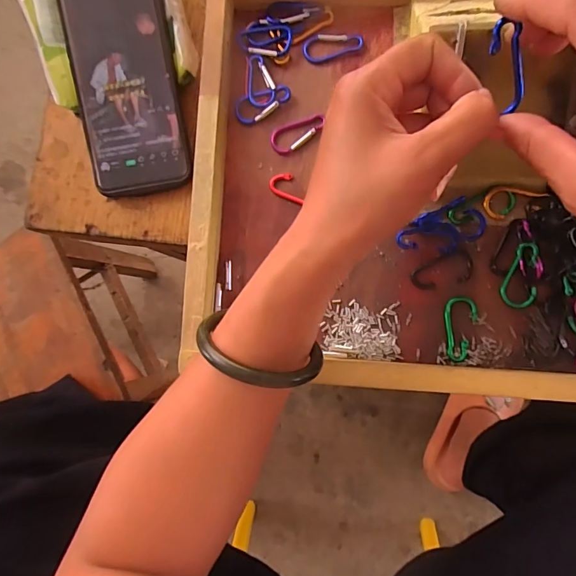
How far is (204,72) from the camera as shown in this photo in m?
0.31

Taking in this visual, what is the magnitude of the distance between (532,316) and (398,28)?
0.777ft

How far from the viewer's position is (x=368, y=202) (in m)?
0.19

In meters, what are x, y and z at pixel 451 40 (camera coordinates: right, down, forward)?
(0.090, -0.137, 0.233)

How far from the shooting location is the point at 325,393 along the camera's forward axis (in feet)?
2.64

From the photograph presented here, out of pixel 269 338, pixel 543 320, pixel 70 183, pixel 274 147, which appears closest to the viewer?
pixel 269 338

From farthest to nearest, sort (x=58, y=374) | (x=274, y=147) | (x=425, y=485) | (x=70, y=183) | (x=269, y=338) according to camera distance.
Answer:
(x=425, y=485), (x=58, y=374), (x=70, y=183), (x=274, y=147), (x=269, y=338)

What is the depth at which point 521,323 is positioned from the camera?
0.29 m

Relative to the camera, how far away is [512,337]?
29.2cm

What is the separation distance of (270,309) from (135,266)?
62.8cm

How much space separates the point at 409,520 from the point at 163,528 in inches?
27.06

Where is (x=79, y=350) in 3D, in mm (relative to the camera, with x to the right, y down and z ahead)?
(-268, 81, 559)

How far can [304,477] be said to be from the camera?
2.624 ft

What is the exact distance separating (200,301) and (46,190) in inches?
7.23

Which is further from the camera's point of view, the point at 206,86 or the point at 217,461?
the point at 206,86

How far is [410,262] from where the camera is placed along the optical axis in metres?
0.31

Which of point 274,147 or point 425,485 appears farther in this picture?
point 425,485

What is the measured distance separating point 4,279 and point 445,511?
80.3 cm

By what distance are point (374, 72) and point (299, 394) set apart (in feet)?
2.23

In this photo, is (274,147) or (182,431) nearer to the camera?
(182,431)

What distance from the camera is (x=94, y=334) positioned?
55.1cm

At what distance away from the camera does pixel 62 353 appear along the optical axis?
1.863ft

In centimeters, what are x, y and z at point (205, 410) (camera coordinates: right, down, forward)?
(-4.4, 6.5, 23.0)
